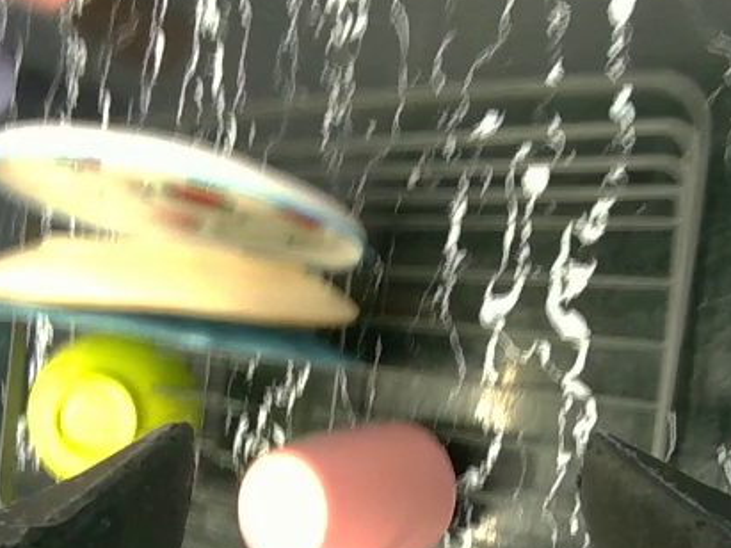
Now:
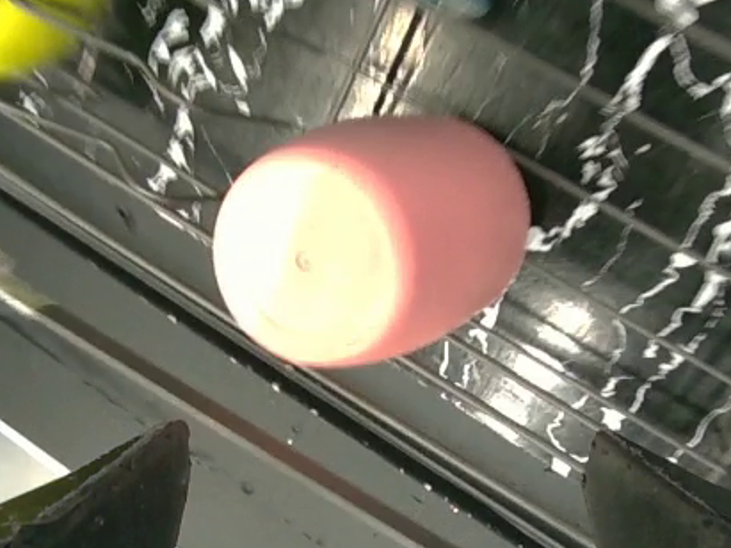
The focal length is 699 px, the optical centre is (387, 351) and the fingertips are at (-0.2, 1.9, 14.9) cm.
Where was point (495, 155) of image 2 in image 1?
[423, 435]
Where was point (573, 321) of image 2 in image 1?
[515, 524]
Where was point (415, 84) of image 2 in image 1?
[375, 410]
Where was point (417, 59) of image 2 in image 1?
[372, 396]
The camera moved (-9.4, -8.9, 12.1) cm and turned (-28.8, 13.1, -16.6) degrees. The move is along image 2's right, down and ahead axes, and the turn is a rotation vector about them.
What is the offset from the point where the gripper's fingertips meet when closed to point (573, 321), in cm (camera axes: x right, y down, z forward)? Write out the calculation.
Same point in image 1: (515, 524)
Lens distortion: small
With the camera's turn undone = (515, 524) rotated by (28.8, -13.1, 16.6) degrees = (350, 174)
Disparity in x = 350 − 573 = -223 px
Pixels from centre = 350 − 387 = -37 px
Depth = (focal length × move right − pixels from centre × move ahead) / disparity = (699 × (-9.4) − (-37) × 12.1) / (-223) = (-6570.6 − (-447.7)) / (-223) = -6122.9 / (-223) = 27.5 cm
Right of the camera = (x − centre x) × depth / focal length = (573 − 387) × 27.5 / 699 = 7.3 cm
Down from the camera = (y − centre y) × depth / focal length = (321 − 351) × 27.5 / 699 = -1.2 cm
From the fingertips = (right, down, depth) − fingertips = (7.3, -1.2, 27.5) − (-0.2, 1.9, 14.9) = (7.5, -3.1, 12.6) cm
If I closed now, would that point be between the fingertips? no
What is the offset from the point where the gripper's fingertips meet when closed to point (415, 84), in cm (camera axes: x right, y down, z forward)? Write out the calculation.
Same point in image 1: (375, 410)
Lens distortion: small
With the camera's turn undone = (375, 410) rotated by (28.8, -13.1, 16.6) degrees = (239, 7)
Disparity in x = 239 − 415 = -176 px
Pixels from centre = 239 − 387 = -148 px
Depth = (focal length × move right − pixels from centre × move ahead) / disparity = (699 × (-9.4) − (-148) × 12.1) / (-176) = (-6570.6 − (-1790.8)) / (-176) = -4779.8 / (-176) = 27.2 cm
Right of the camera = (x − centre x) × depth / focal length = (415 − 387) × 27.2 / 699 = 1.1 cm
Down from the camera = (y − centre y) × depth / focal length = (84 − 351) × 27.2 / 699 = -10.4 cm
From the fingertips = (right, down, depth) − fingertips = (1.1, -10.4, 27.2) − (-0.2, 1.9, 14.9) = (1.3, -12.3, 12.3) cm
If I closed now, would that point be between the fingertips? no
